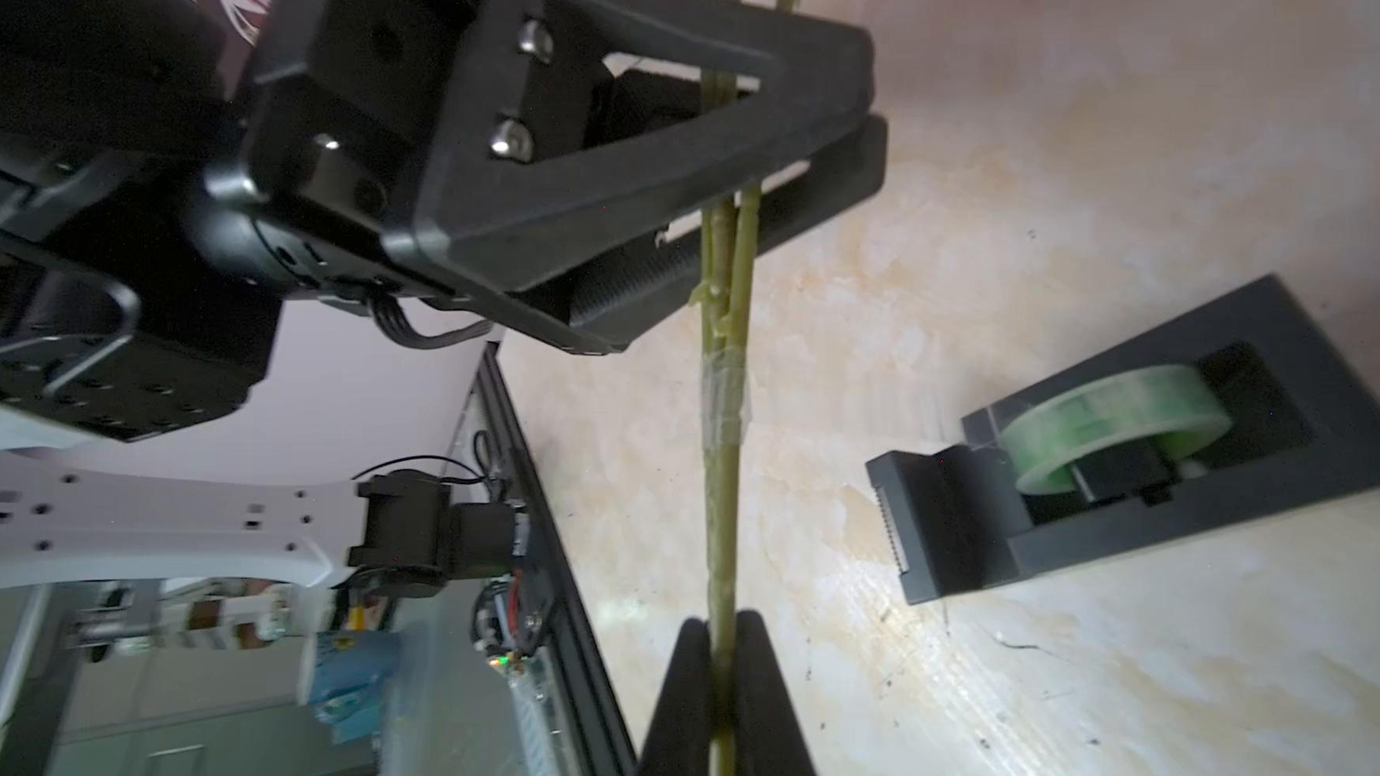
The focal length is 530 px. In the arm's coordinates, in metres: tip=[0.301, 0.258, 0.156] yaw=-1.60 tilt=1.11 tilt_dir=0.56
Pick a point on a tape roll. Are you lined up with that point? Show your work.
Tape roll: at (1159, 405)
Where the gripper would land if lowered vertically: (1032, 613)
Offset right in the image: about 0.060 m
Offset up in the image: about 0.045 m
Image right, in the arm's axes = (cos(yaw), sin(yaw)) = (cos(-1.60), sin(-1.60)) = (-0.029, -1.000)
Image up, in the arm's axes = (-sin(yaw), cos(yaw)) = (1.000, -0.029)
Move = offset right * image right + offset up * image up = 0.060 * (-0.029, -1.000) + 0.045 * (1.000, -0.029) = (0.043, -0.061) m
Target = tip + move = (0.301, 0.258) + (0.043, -0.061) = (0.344, 0.197) m
Length of the move = sqrt(0.043^2 + (-0.061)^2) = 0.075 m
Lined up (within 0.02 m)? 0.075 >= 0.02, so no
